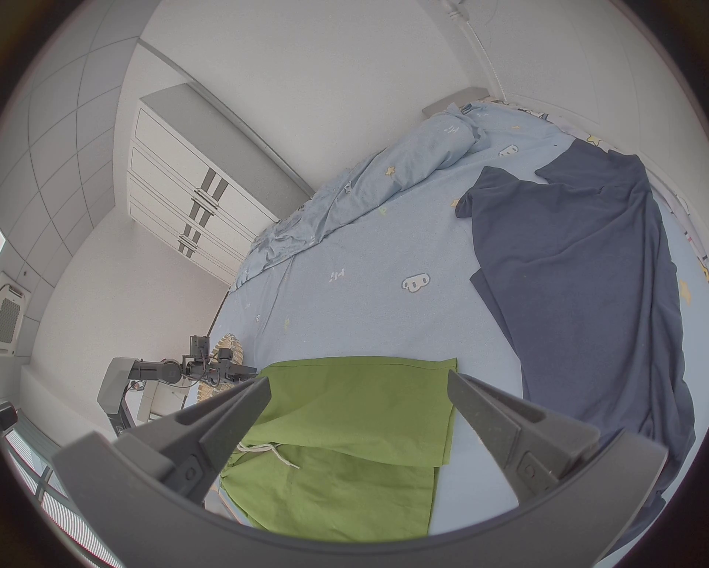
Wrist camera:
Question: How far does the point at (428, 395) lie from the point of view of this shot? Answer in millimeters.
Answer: It's roughly 195 millimeters from the lens.

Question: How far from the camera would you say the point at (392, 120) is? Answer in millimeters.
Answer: I'd estimate 1098 millimeters.

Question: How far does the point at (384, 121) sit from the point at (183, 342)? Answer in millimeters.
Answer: That's roughly 3285 millimeters.

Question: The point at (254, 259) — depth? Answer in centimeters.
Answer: 100.7 centimeters or so.

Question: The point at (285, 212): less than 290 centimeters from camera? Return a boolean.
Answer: true

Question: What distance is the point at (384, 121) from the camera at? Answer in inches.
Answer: The depth is 43.9 inches.

